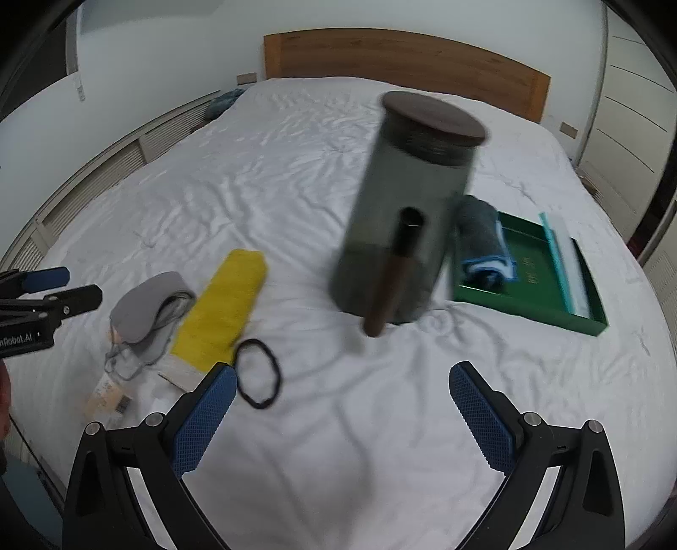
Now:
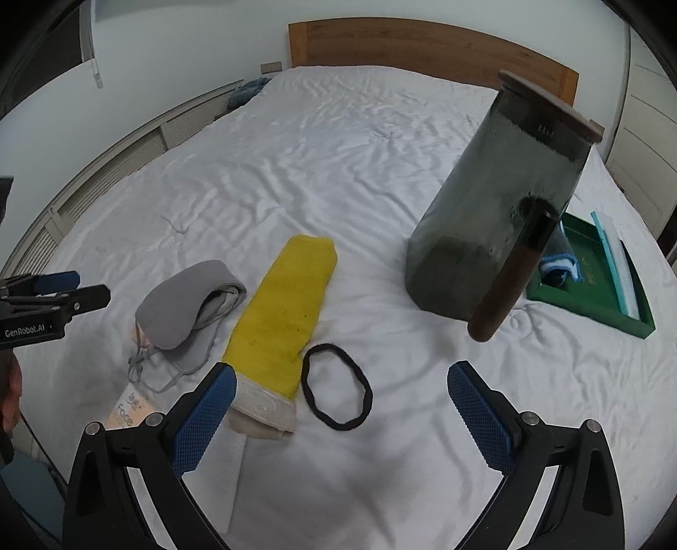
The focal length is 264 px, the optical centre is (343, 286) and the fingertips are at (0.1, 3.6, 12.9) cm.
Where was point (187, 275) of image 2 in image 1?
[150, 284]
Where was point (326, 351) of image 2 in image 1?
[253, 345]
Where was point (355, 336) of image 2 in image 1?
[276, 332]
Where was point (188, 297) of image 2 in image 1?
[149, 302]
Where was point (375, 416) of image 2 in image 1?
[286, 398]
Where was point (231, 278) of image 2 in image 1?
[184, 286]
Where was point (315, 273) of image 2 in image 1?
[248, 280]
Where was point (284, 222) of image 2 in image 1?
[232, 237]
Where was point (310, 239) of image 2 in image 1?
[245, 253]
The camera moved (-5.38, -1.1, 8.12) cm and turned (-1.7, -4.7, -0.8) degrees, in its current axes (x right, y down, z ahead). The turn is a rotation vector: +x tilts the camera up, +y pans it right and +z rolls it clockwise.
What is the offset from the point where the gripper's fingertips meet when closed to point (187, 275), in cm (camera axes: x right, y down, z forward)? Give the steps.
Match in image 1: (150, 284)
Lens distortion: too large to triangulate
Estimated depth ≈ 22.9 cm
Right of the camera ≈ -15.5 cm
Down from the camera ≈ -1.1 cm
From the fingertips = (right, down, depth) − fingertips = (-15.5, -1.1, 22.9) − (0.1, 3.6, 12.9) = (-15.6, -4.7, 10.0) cm
Would the fingertips close on that exact spot? no
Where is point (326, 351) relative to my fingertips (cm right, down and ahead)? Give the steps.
Match in image 1: (253, 345)
Lens distortion: too large to triangulate
Estimated depth ≈ 21.9 cm
Right of the camera = (x − centre x) × depth / focal length = (326 − 343) × 21.9 / 264 = -1.4 cm
Down from the camera = (y − centre y) × depth / focal length = (351 − 286) × 21.9 / 264 = 5.4 cm
From the fingertips = (right, down, depth) − fingertips = (-1.4, 5.4, 21.9) − (0.1, 3.6, 12.9) = (-1.5, 1.8, 9.0) cm
Would the fingertips close on that exact spot? no
